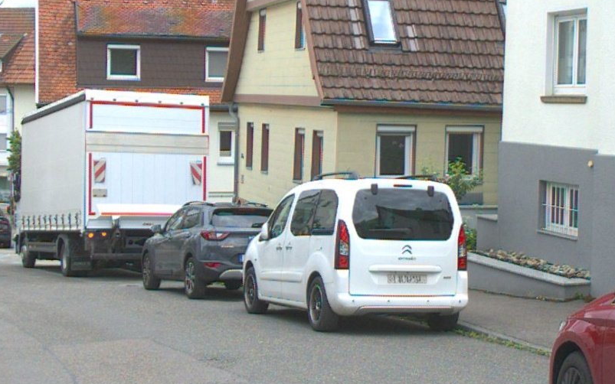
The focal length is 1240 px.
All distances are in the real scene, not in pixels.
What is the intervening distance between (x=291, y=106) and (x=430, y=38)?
13.3 feet

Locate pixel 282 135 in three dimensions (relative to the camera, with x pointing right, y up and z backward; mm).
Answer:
(-589, 1273, -29508)

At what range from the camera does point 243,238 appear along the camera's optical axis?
19645 millimetres

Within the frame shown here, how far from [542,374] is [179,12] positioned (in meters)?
37.4

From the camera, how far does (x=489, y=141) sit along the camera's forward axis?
84.5ft

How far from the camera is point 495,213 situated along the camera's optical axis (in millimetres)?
25115

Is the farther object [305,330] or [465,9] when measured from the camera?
[465,9]

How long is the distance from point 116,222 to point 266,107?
775 cm

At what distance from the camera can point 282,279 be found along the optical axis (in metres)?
15.9

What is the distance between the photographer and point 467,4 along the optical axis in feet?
88.2

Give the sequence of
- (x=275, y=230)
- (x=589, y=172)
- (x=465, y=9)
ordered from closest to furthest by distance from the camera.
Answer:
1. (x=275, y=230)
2. (x=589, y=172)
3. (x=465, y=9)

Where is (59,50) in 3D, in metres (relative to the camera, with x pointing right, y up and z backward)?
(-9.01, 4.89, -45.27)

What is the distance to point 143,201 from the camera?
81.1 feet

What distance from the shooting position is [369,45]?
25718mm

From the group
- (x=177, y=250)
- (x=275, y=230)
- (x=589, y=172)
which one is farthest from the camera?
(x=177, y=250)

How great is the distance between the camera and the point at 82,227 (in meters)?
24.7

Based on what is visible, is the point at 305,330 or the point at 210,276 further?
the point at 210,276

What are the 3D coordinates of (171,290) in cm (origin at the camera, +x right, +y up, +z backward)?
(-249, -173, -2294)

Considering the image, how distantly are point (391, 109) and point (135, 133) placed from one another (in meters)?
5.15

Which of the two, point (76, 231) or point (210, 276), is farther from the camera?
point (76, 231)

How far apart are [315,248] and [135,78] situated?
1224 inches

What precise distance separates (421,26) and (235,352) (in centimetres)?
1483

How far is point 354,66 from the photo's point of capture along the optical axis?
25372mm
